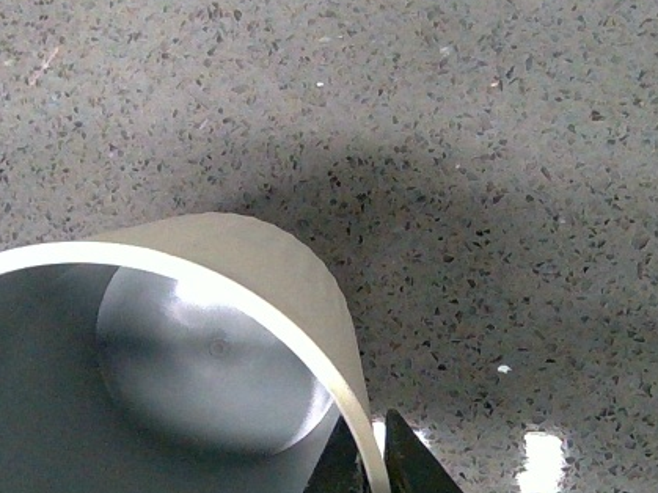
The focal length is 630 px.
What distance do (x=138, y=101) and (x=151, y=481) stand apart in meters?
0.126

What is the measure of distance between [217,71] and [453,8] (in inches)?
3.03

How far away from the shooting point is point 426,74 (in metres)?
0.197

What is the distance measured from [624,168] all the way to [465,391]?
0.080 metres

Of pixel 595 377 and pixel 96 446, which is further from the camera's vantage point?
pixel 595 377

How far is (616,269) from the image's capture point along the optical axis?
185 mm

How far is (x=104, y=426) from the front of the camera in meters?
0.157

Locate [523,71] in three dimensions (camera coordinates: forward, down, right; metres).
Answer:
(0.192, -0.052, 0.058)

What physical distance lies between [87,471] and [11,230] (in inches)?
4.58

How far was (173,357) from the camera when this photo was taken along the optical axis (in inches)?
7.02

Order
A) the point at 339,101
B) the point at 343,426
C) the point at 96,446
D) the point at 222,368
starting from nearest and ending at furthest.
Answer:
the point at 343,426
the point at 96,446
the point at 222,368
the point at 339,101

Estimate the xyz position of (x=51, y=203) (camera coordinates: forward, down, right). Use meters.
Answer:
(0.217, -0.015, -0.098)

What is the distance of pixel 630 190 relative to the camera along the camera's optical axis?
18.6cm

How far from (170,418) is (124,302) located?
36 mm

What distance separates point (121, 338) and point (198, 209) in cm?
5.3

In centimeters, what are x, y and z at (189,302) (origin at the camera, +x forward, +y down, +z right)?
(17.8, 1.6, -4.0)

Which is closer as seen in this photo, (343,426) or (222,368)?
(343,426)

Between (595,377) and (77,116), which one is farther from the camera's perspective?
(77,116)

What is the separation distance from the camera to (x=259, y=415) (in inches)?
7.12

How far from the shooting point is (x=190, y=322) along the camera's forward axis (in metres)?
0.179

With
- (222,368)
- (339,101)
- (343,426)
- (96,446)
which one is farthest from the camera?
(339,101)

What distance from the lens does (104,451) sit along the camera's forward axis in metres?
0.150

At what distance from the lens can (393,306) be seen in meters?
0.195
